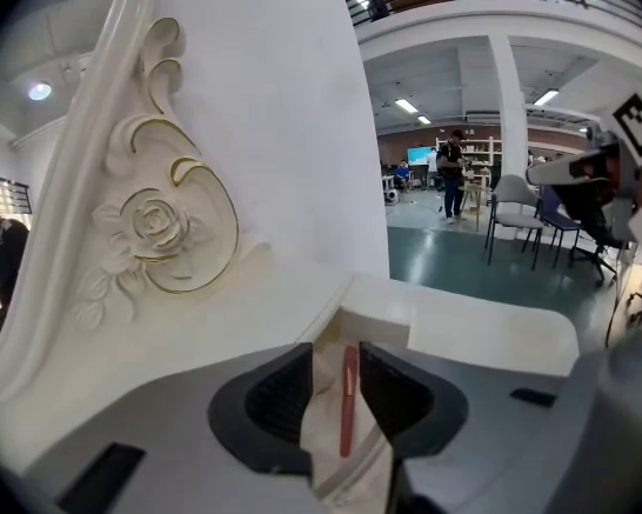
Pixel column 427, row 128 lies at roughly 3.54 meters from the camera.
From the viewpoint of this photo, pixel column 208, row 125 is 0.19 meters away.
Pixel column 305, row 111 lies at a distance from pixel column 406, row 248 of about 2.19 meters.
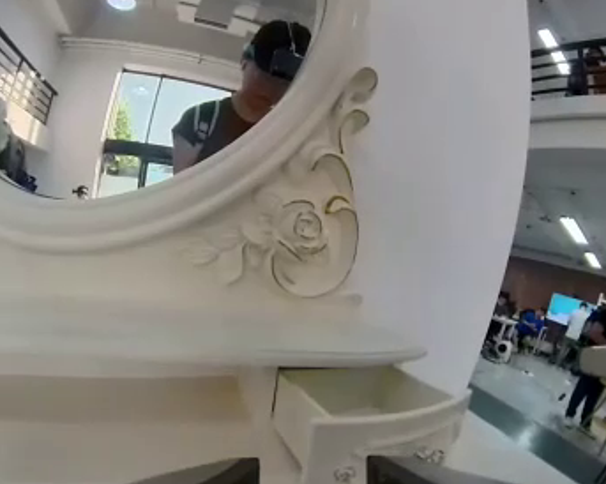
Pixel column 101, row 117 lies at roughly 0.27 meters from the camera.
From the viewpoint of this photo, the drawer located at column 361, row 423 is 0.13 meters away.
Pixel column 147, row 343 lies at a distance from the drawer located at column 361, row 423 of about 0.15 meters.
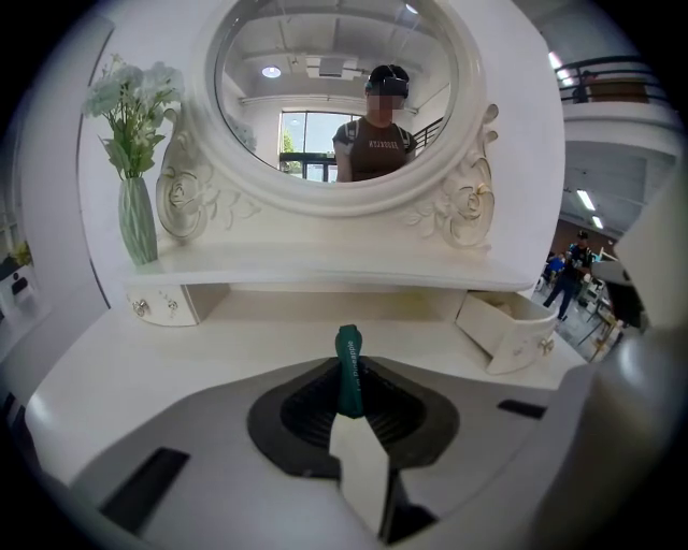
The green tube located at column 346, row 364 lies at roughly 0.10 meters from the camera.
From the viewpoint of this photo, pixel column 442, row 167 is 0.21 meters away.
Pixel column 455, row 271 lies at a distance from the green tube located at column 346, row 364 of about 0.19 meters.
